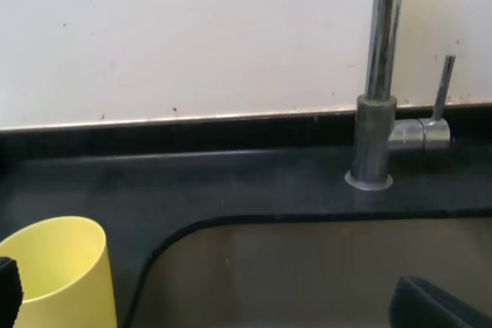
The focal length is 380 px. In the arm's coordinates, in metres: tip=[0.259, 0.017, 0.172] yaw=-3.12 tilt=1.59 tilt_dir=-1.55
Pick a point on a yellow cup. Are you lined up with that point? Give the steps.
Yellow cup: at (64, 323)
Going straight down, the gripper lands: below the image
Error right in the image ≈ -0.095 m
Error up in the image ≈ 0.077 m
Image right, in the arm's axes = (cos(yaw), sin(yaw)) = (cos(-3.12), sin(-3.12)) = (-1.000, -0.022)
Image up, in the arm's axes = (-sin(yaw), cos(yaw)) = (0.022, -1.000)
Move = error right × image right + error up × image up = -0.095 × (-1.000, -0.022) + 0.077 × (0.022, -1.000) = (0.097, -0.075) m
Goal = tip + move = (0.259, 0.017) + (0.097, -0.075) = (0.356, -0.058) m
Distance to move = √(0.097² + (-0.075)²) = 0.123 m
Lined up (within 0.02 m)? 0.123 ≥ 0.02, so no
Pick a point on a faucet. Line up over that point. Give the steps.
Faucet: at (385, 135)
Going straight down, the gripper lands: below the image
Error right in the image ≈ 0.159 m
Error up in the image ≈ 0.271 m
Image right, in the arm's axes = (cos(yaw), sin(yaw)) = (cos(-3.12), sin(-3.12)) = (-1.000, -0.022)
Image up, in the arm's axes = (-sin(yaw), cos(yaw)) = (0.022, -1.000)
Move = error right × image right + error up × image up = 0.159 × (-1.000, -0.022) + 0.271 × (0.022, -1.000) = (-0.153, -0.274) m
Goal = tip + move = (0.259, 0.017) + (-0.153, -0.274) = (0.106, -0.257) m
Distance to move = √((-0.153)² + (-0.274)²) = 0.314 m
Lined up to begin with (within 0.02 m)? 0.314 ≥ 0.02, so no
